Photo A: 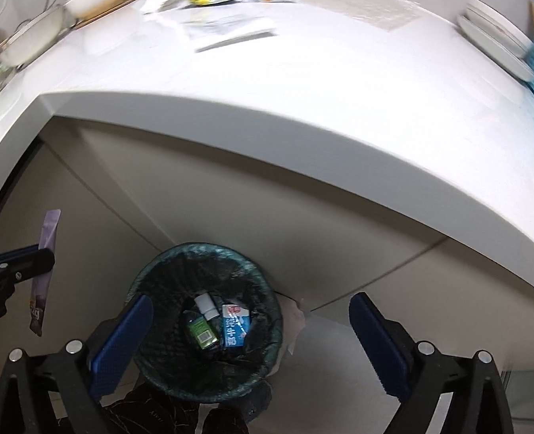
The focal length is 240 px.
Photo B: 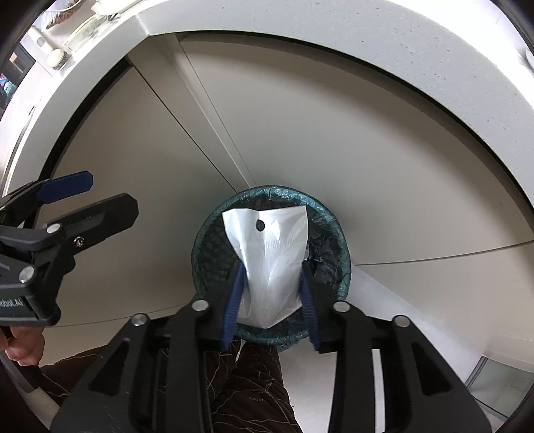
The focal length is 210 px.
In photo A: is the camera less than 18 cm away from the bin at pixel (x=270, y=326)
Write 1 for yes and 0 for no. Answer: 0
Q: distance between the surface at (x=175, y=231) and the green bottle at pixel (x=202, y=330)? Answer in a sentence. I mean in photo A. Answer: My estimate is 24.9 cm.
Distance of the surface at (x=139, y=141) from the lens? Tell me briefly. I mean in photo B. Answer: About 22.4 cm from the camera.
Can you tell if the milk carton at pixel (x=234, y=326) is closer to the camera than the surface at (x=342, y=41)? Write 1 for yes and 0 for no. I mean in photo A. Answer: 0
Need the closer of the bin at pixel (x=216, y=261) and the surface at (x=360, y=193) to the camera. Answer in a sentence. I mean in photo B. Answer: The surface at (x=360, y=193) is the nearer one.
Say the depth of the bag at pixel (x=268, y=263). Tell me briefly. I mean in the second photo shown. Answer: Maybe 11.6 cm.
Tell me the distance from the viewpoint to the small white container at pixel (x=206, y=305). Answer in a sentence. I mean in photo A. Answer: That's 57.0 cm.
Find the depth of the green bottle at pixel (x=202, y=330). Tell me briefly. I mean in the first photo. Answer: Depth: 53.8 cm.
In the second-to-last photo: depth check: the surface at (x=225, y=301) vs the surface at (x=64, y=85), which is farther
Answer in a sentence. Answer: The surface at (x=225, y=301) lies farther out.
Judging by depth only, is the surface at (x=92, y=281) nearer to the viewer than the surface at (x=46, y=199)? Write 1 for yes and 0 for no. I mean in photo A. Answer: 0
